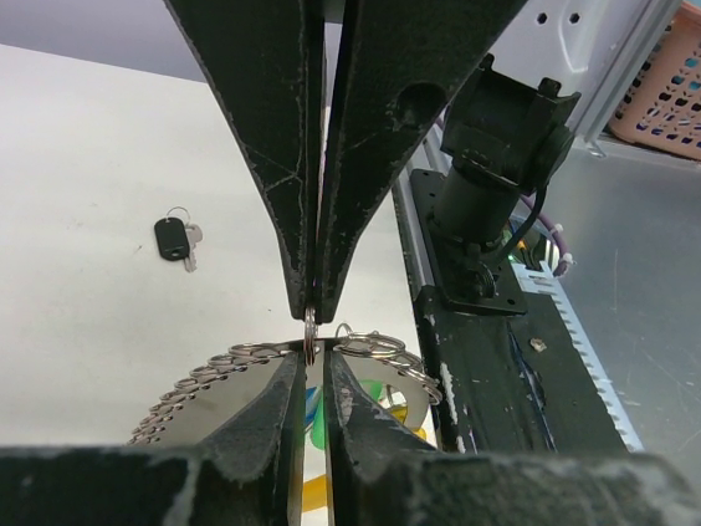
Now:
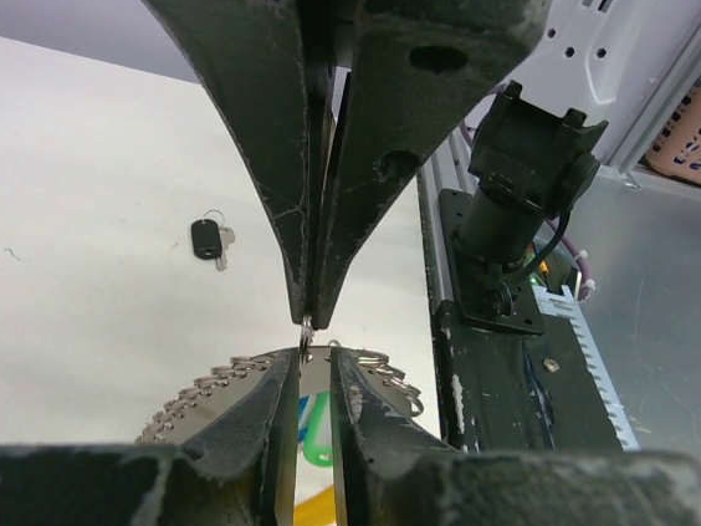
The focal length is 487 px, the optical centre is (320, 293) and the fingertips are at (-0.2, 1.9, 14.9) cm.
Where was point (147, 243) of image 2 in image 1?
[107, 247]
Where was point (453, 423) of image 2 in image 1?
[445, 414]
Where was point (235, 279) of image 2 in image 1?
[206, 280]
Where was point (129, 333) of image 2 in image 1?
[96, 347]
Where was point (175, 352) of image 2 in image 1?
[148, 364]
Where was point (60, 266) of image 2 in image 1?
[12, 279]
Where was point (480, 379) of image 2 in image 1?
[468, 365]
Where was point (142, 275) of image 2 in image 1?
[105, 283]
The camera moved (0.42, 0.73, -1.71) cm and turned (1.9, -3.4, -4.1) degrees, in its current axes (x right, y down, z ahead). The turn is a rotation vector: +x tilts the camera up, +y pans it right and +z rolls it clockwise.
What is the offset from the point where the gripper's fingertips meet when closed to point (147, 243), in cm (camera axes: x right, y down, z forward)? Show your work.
Same point in image 1: (107, 247)
Lens distortion: small
With the camera's turn undone = (107, 247) rotated by (-1.9, 3.4, 4.1) degrees = (144, 250)
Parallax in y = 250 − 243 = 7 px, too small to triangulate
Depth ≈ 37.4 cm
Right of the camera = (x − centre x) × depth ÷ focal length = (147 − 320) × 37.4 ÷ 487 = -13.3 cm
Down from the camera = (y − centre y) × depth ÷ focal length = (243 − 293) × 37.4 ÷ 487 = -3.8 cm
Offset = (right, down, depth) − fingertips = (-13.3, -3.8, 37.4) − (-0.2, 1.9, 14.9) = (-13.1, -5.7, 22.5) cm
Between the fingers? no
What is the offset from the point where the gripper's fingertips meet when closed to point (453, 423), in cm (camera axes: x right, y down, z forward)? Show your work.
Same point in image 1: (445, 414)
Lens distortion: small
With the camera's turn undone = (445, 414) rotated by (-1.9, 3.4, 4.1) degrees = (468, 443)
Parallax in y = 443 − 423 = 20 px
Pixels from centre = 443 − 293 = 150 px
Depth = (focal length × move down − pixels from centre × move ahead) ÷ parallax = (487 × 0.73 − 150 × (-1.71)) ÷ 20 = (355.51 − (-256.5)) ÷ 20 = 612.01 ÷ 20 = 30.6 cm
Right of the camera = (x − centre x) × depth ÷ focal length = (453 − 320) × 30.6 ÷ 487 = 8.4 cm
Down from the camera = (y − centre y) × depth ÷ focal length = (423 − 293) × 30.6 ÷ 487 = 8.2 cm
Offset = (right, down, depth) − fingertips = (8.4, 8.2, 30.6) − (-0.2, 1.9, 14.9) = (8.6, 6.3, 15.7) cm
Between the fingers? no
